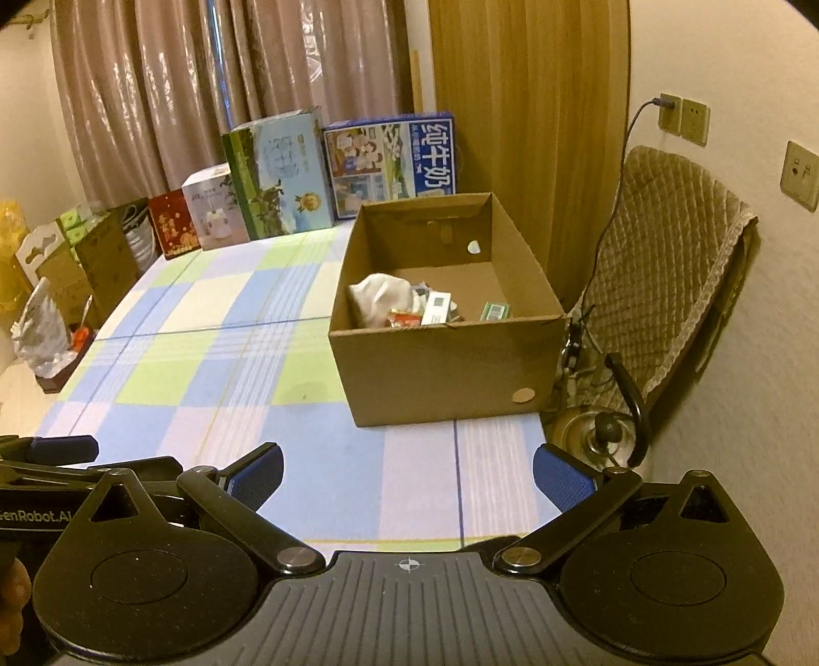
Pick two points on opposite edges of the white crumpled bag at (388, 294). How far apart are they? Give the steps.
Real size ≈ 6.8 cm
Edge pixels: (359, 309), (410, 284)
Size in pixels = √((410 − 359)² + (309 − 284)²) = 57 px
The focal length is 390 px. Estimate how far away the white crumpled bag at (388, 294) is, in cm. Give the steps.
Distance = focal length × real size / size in pixels = 390 × 6.8 / 57 = 46.5 cm
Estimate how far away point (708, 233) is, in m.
0.50
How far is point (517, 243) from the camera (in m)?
0.46
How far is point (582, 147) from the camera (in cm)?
80.7
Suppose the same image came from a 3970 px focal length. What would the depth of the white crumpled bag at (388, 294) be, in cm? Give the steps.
Distance = focal length × real size / size in pixels = 3970 × 6.8 / 57 = 473.6 cm
